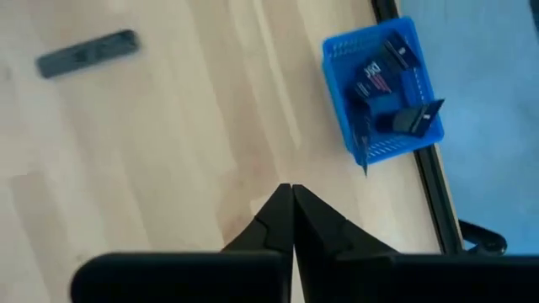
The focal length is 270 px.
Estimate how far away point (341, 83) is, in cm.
36.7
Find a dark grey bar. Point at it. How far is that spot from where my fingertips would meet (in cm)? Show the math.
Where the fingertips would meet: at (294, 197), depth: about 10.9 cm
Dark grey bar: at (88, 53), depth: about 34.3 cm
Forward = object depth - fingertip depth = 34.3 - 10.9 = 23.4 cm
Right of the fingertips: about -23.7 cm
Down from the fingertips: about -14.2 cm
Total distance = sqrt(forward^2 + right^2 + down^2) = sqrt(23.4^2 + (-23.7)^2 + (-14.2)^2) = 36.2 cm
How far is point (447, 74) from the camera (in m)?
1.17
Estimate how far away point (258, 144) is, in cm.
36.4
